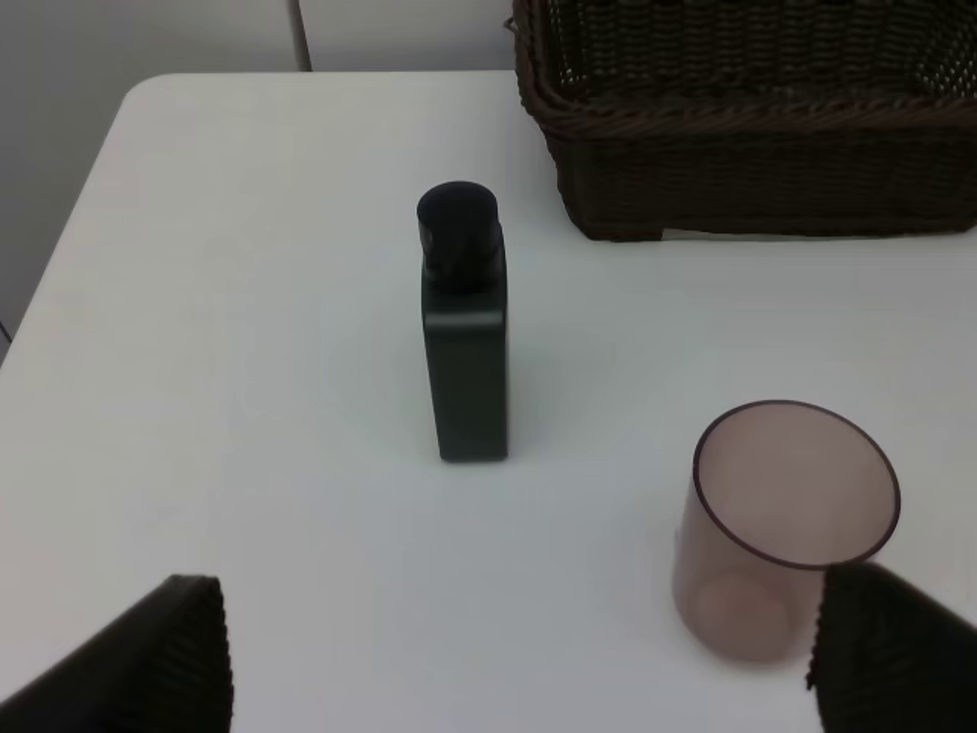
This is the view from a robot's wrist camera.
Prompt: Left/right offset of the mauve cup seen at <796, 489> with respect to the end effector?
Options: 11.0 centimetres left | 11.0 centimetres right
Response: 11.0 centimetres right

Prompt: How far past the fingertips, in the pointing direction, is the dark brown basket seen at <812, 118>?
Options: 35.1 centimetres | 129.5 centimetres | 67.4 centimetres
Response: 35.1 centimetres

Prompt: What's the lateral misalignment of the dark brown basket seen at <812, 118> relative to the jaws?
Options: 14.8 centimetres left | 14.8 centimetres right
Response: 14.8 centimetres right

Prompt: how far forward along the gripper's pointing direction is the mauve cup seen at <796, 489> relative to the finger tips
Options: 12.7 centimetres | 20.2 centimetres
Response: 20.2 centimetres

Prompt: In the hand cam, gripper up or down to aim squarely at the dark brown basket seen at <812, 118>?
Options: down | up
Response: up

